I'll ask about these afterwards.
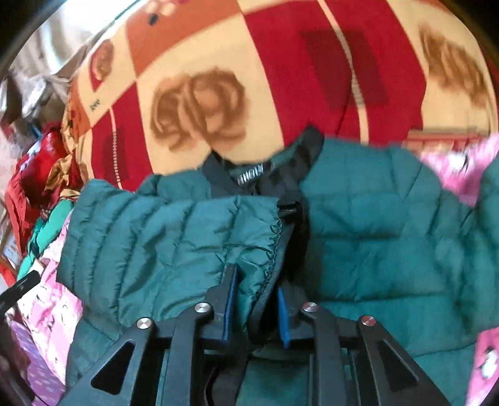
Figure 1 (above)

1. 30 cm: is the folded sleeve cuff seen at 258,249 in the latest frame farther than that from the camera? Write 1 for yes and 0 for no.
0
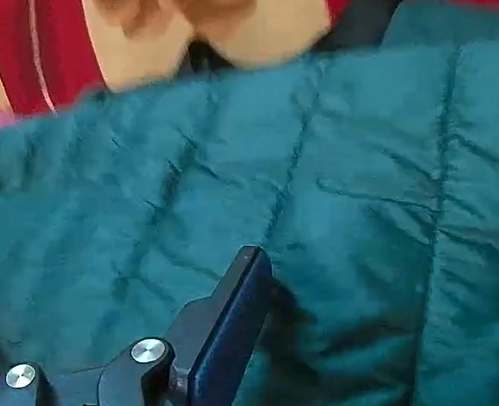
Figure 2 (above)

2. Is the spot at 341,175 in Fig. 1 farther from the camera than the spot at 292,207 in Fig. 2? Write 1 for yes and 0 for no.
1
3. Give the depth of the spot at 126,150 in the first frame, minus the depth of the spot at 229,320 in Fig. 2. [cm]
25.1 cm.
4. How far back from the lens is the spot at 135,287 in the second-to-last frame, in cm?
14.1 cm.
